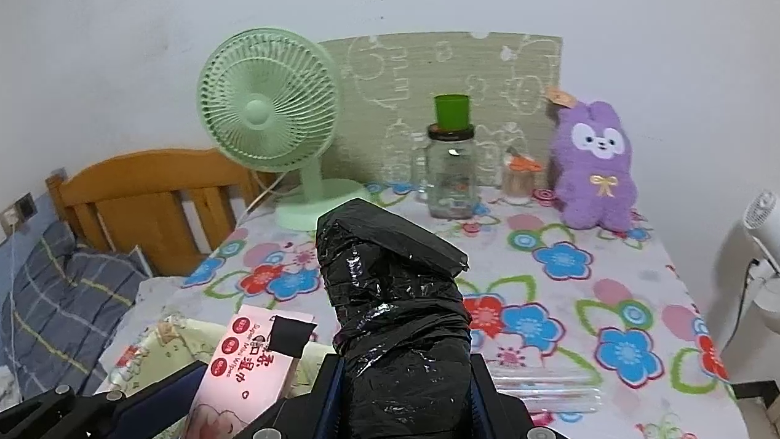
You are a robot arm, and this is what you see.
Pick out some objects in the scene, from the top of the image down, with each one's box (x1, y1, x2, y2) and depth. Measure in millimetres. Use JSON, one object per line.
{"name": "green fan", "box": [197, 28, 365, 231], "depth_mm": 433}
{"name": "purple plush toy", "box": [550, 93, 637, 232], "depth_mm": 506}
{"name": "green plastic cup", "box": [434, 94, 470, 131], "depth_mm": 501}
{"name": "small glass jar", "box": [426, 125, 478, 219], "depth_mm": 551}
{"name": "wooden chair", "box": [46, 149, 260, 275], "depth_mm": 847}
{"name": "small glass jar", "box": [501, 153, 542, 205], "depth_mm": 566}
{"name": "clear plastic tube", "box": [489, 366, 602, 414], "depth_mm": 295}

